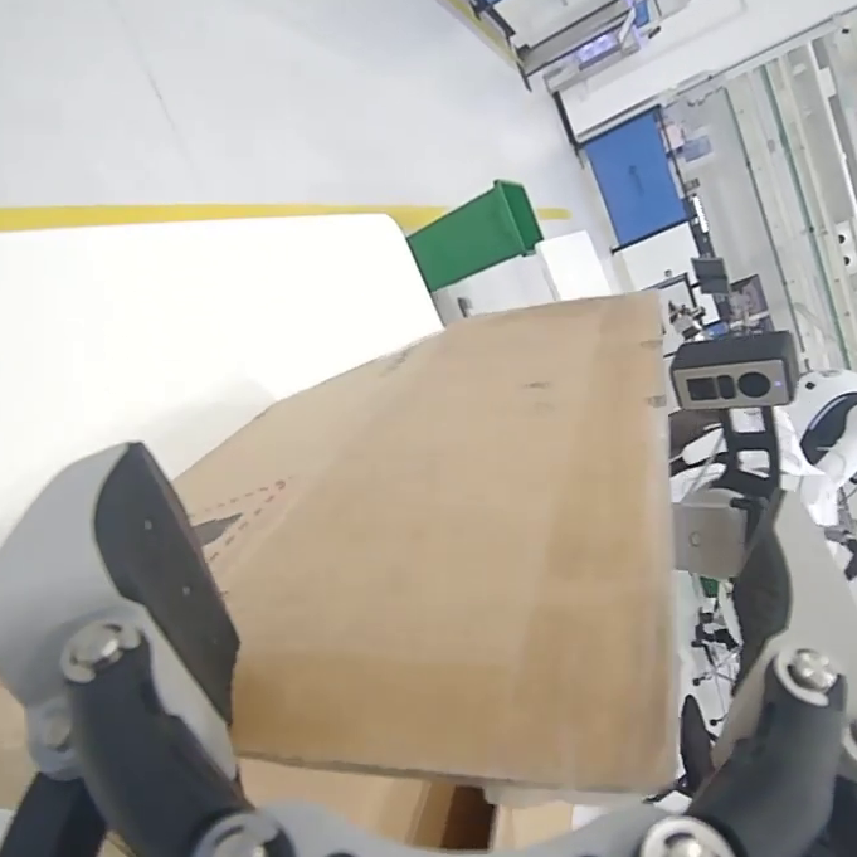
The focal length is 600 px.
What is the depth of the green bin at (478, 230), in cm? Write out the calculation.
Physical size ≈ 22.2 cm
Edges: (462, 204), (488, 268)
Size in pixels = √((488 - 462)² + (268 - 204)²) = 69 px
Distance = focal length · physical size / size in pixels = 600 · 22.2 / 69 = 193.0 cm
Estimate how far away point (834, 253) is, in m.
5.55
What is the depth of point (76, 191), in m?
1.07
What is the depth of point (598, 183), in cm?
590.3
